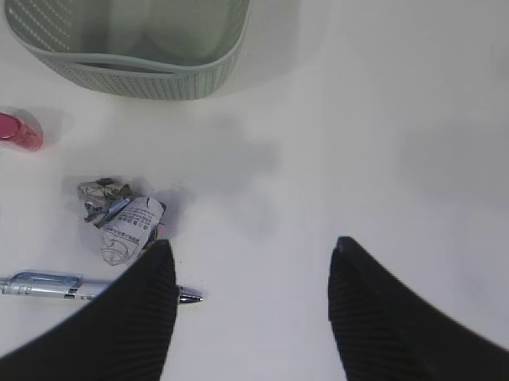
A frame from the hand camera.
Please report the distance between the lens and the paper near (x=121, y=216). Use cm. Number only.
29.5
how do i move the hand so it points straight at the pen near (x=60, y=288), left/right and up/down
Use cm.
13.2 to the left and 12.8 down
Operator question: is the paper near (x=121, y=216) to the gripper's left in this view? (Y/N)
Y
